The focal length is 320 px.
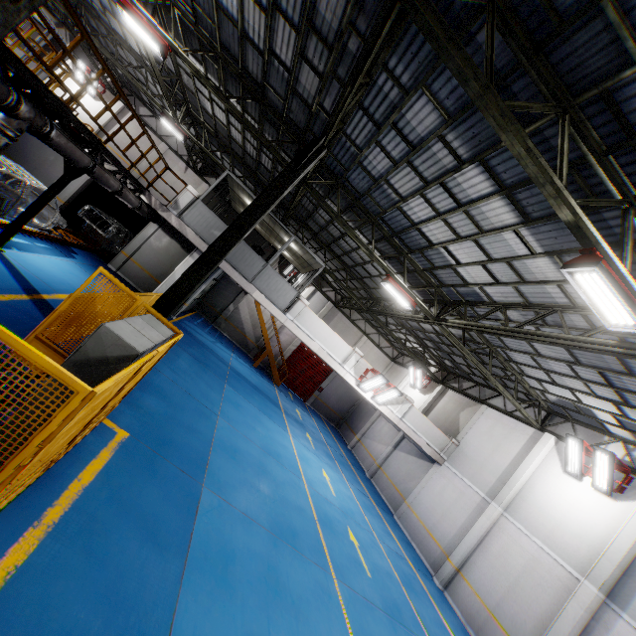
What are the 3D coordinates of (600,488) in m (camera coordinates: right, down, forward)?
(10.11, 6.10, 11.38)

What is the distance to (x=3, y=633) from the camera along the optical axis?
113 inches

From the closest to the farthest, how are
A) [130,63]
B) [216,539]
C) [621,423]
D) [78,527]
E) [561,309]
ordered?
1. [78,527]
2. [216,539]
3. [561,309]
4. [621,423]
5. [130,63]

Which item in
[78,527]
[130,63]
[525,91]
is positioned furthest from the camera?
[130,63]

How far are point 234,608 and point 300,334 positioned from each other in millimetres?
10863

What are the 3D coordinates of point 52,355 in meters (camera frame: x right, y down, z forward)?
(-5.10, 0.72, 6.11)

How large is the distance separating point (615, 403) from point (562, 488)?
430 centimetres

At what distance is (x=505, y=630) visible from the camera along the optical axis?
10.8 meters

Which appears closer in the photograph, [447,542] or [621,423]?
[621,423]

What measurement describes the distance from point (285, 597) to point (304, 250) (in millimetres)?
12649

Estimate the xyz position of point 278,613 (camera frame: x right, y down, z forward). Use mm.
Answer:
(-679, 5113, 5500)

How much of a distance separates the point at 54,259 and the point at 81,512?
10733mm

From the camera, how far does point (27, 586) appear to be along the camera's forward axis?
3.28 meters

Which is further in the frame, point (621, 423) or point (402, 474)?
point (402, 474)

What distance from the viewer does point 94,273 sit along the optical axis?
6148mm

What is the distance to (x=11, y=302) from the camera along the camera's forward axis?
7.31 m

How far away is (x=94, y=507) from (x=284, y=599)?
3.83m

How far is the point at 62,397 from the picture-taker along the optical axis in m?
2.67

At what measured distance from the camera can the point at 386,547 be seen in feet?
40.8

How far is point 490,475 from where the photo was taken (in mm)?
14969

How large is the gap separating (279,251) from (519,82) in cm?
1077

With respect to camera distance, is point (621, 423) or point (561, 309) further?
point (621, 423)

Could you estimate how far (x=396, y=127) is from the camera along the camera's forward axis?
7.73 m
